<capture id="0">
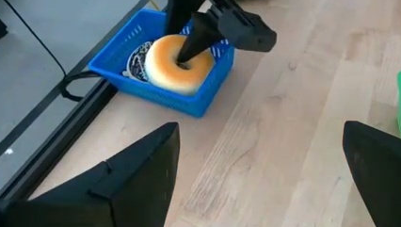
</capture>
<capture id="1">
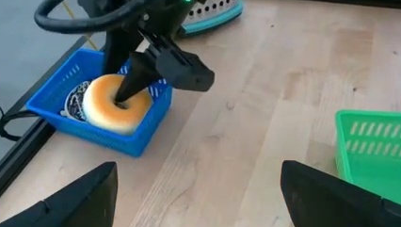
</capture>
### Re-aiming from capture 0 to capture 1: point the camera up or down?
Up.

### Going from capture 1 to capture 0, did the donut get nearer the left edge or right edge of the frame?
Right edge.

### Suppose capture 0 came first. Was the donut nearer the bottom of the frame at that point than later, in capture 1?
No.

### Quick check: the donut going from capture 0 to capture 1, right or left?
Left.

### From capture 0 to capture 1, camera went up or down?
Up.

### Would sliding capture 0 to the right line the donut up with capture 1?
No.

